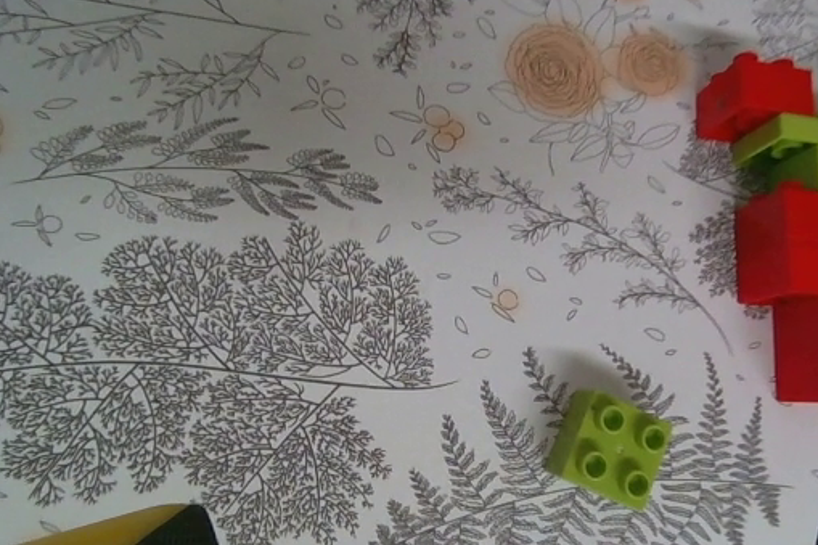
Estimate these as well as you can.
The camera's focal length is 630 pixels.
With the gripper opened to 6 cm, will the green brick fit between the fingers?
yes

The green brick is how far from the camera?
The image puts the green brick at a depth of 20.8 cm.

